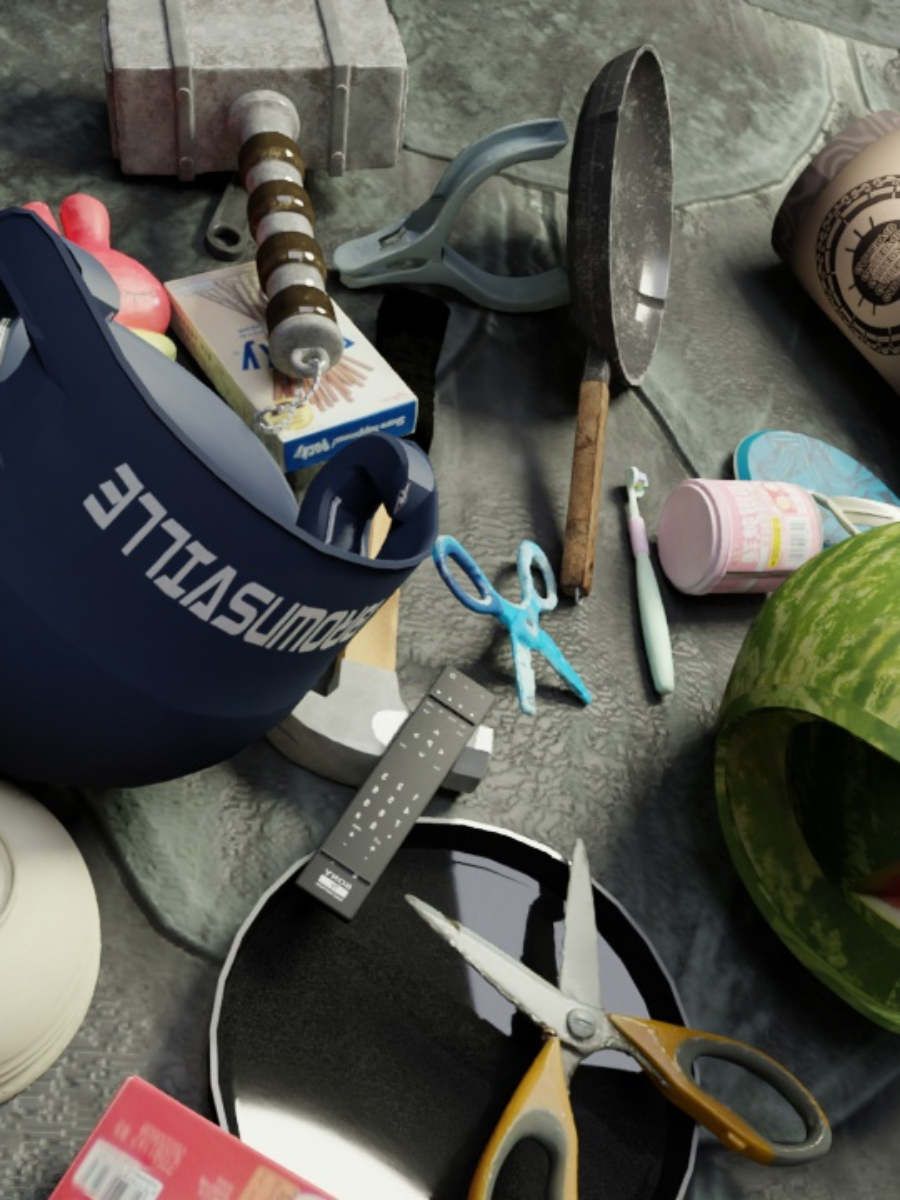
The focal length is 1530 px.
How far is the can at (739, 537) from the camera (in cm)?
90.3
